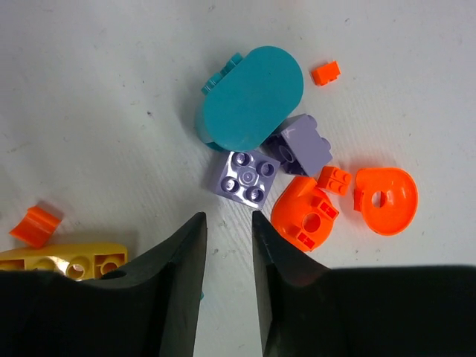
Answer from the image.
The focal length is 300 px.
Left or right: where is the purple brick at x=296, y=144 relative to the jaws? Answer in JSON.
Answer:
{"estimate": "right"}
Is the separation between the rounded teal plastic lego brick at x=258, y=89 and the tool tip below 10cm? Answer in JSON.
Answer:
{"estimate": true}
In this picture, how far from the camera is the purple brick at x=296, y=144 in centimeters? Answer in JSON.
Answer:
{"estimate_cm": 16.3}
